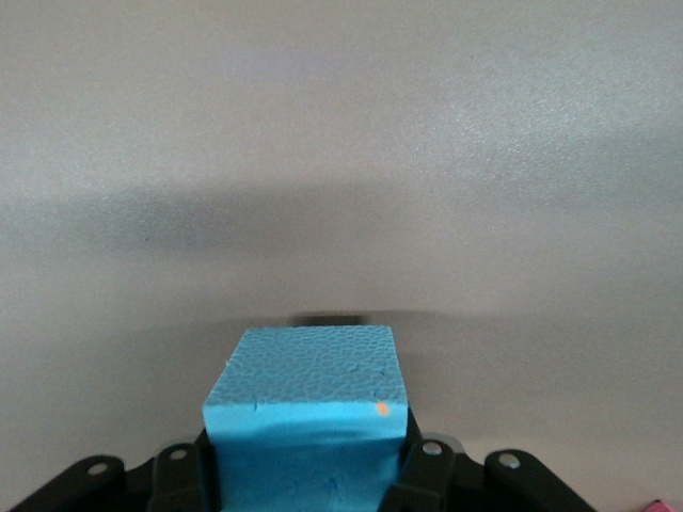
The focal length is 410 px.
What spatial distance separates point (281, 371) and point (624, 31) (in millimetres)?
184

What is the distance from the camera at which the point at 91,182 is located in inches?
7.25

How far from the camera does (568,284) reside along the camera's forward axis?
18.2 cm

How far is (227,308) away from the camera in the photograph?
192mm

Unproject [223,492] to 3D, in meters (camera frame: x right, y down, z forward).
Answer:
(-0.035, 0.069, 0.120)

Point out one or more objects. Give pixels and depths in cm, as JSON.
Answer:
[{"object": "light blue block", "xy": [307, 412], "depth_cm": 11.4}]

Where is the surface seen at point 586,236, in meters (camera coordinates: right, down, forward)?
(0.105, -0.009, 0.178)

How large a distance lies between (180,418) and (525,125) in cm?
21.0

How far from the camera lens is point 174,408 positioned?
204 mm

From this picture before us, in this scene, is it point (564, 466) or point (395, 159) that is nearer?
point (395, 159)

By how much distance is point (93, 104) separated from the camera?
0.582 ft

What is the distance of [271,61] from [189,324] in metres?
0.124

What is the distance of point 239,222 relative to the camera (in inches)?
7.25

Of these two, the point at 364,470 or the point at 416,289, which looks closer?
the point at 364,470

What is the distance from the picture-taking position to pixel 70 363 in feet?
0.663

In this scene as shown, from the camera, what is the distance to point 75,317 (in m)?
0.197

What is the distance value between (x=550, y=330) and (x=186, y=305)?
0.168m

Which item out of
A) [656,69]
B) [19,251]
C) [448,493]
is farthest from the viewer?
[19,251]
